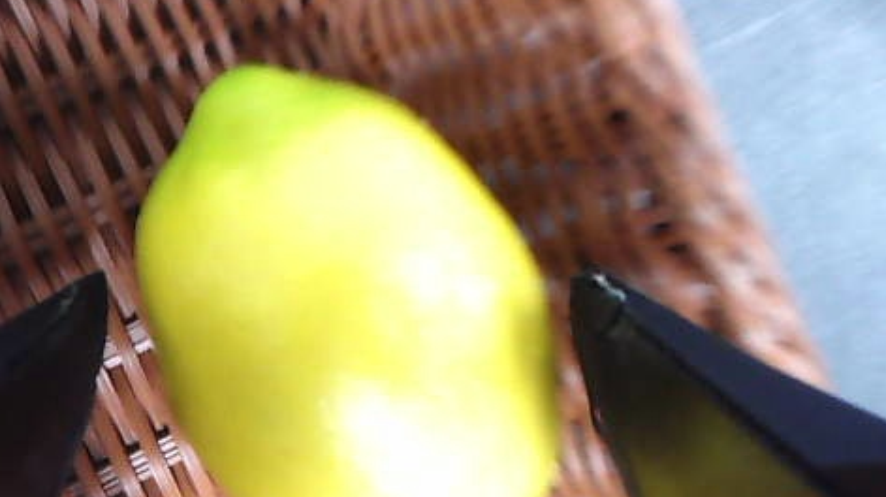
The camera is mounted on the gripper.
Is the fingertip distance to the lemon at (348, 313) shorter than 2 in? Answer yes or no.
yes
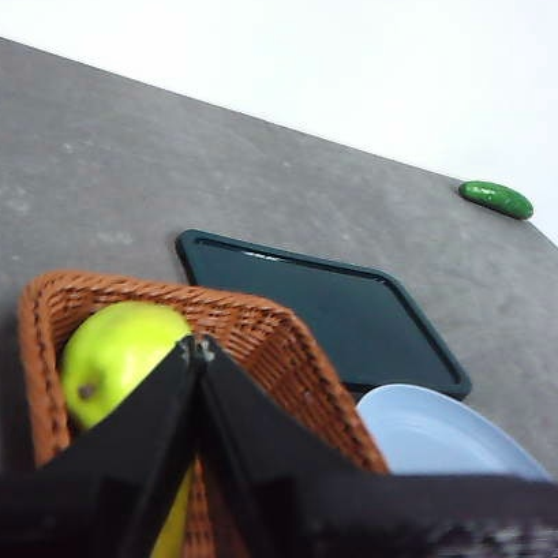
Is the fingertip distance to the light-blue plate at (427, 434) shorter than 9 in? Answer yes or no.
no
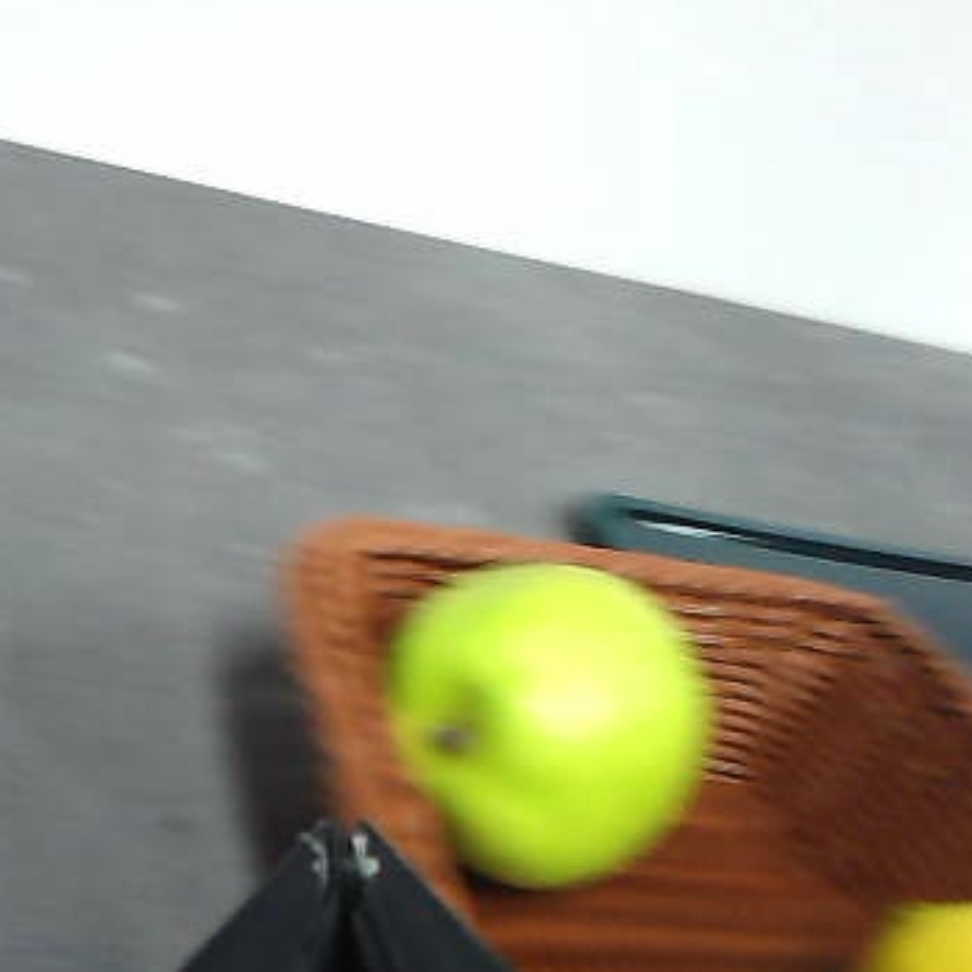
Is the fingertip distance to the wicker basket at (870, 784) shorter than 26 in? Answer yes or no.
yes
